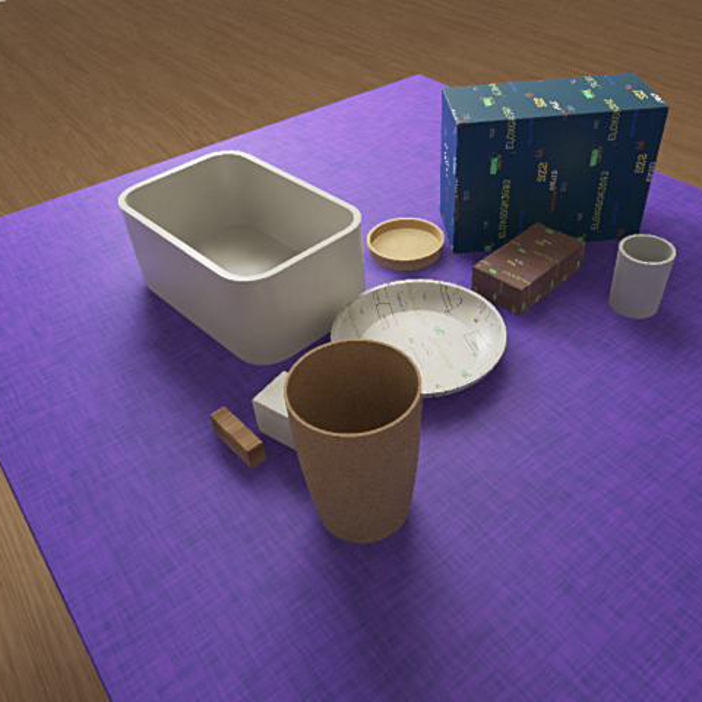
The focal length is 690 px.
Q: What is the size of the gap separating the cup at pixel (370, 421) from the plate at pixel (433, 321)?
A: Approximately 7 centimetres.
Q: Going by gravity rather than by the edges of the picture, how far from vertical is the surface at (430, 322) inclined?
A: Approximately 90°.
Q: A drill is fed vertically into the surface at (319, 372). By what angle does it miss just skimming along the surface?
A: Approximately 1°.
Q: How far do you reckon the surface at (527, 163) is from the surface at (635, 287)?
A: Approximately 19 centimetres.
